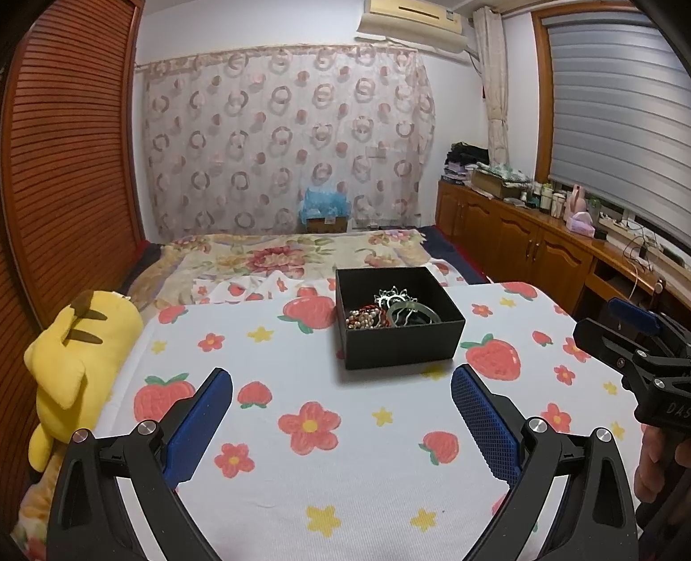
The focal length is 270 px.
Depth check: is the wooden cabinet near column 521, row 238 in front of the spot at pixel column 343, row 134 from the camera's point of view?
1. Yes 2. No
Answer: 1
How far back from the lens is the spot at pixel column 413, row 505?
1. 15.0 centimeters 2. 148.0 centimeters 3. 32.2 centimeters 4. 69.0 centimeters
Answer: 1
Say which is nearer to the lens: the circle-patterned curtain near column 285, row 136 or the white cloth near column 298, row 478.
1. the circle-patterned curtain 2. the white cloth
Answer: 2
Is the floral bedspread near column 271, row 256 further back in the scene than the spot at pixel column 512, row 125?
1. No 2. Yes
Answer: 1
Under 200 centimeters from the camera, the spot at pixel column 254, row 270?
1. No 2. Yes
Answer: 2
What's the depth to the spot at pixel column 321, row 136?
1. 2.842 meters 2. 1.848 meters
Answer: 2
